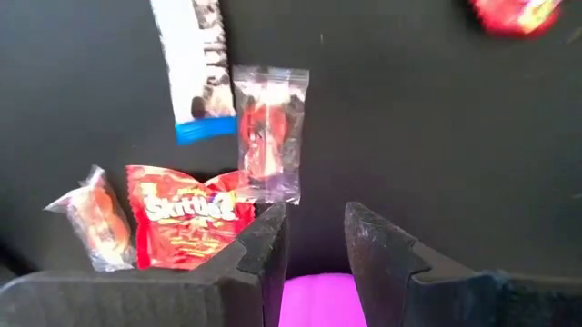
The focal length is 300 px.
Input: If the gripper has to avoid the red sweet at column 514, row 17, which way should it move vertically in the image, up or down?
Output: down
Input: which way do i move the gripper sideways to line up with the red sweet?
Output: right
Input: Taking the red sweet as the fixed target, in which direction, right or left, must the red candy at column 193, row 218 travel within the frame?
Output: right
